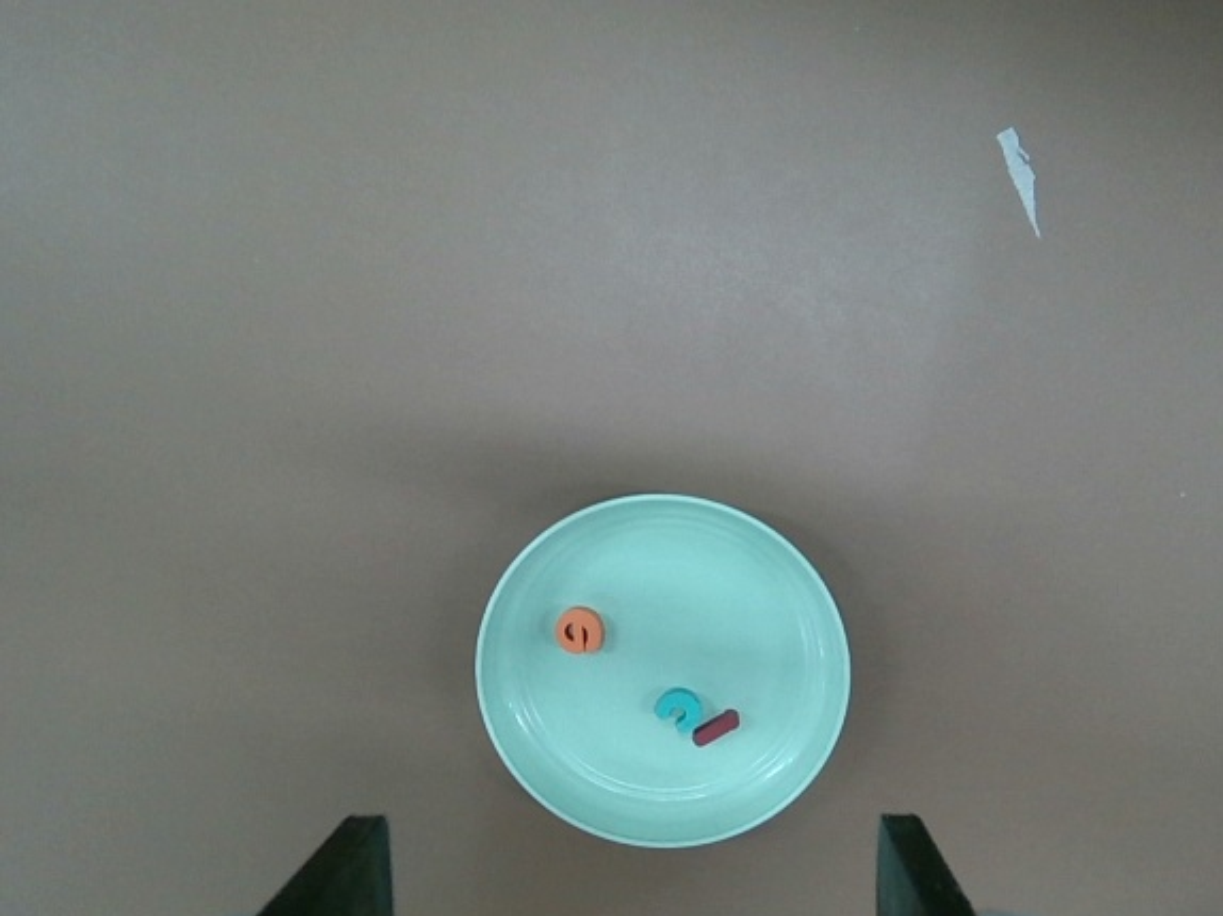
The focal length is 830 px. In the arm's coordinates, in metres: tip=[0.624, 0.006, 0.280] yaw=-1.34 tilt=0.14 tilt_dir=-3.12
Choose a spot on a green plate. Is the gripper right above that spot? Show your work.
Green plate: at (712, 608)
Going straight down, the gripper lands at: (683, 523)
Offset right in the picture ≈ 0.015 m
Offset up in the picture ≈ -0.049 m
Picture right, in the arm's axes = (cos(yaw), sin(yaw)) = (cos(-1.34), sin(-1.34)) = (0.229, -0.973)
Picture up, in the arm's axes = (-sin(yaw), cos(yaw)) = (0.973, 0.229)
Move = offset right × picture right + offset up × picture up = 0.015 × (0.229, -0.973) + (-0.049) × (0.973, 0.229) = (-0.044, -0.026) m
New position = tip + move = (0.624, 0.006) + (-0.044, -0.026) = (0.580, -0.020) m
Distance to move = √((-0.044)² + (-0.026)²) = 0.051 m
Lined up (within 0.02 m)? 0.051 ≥ 0.02, so no
